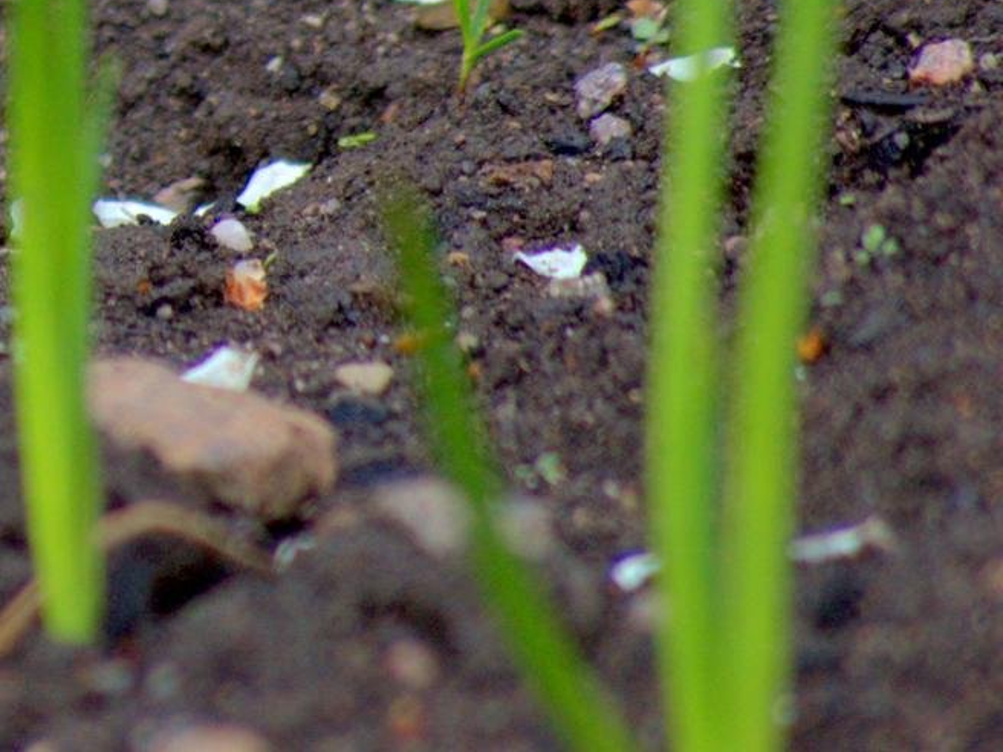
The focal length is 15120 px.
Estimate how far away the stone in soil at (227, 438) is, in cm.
158.8
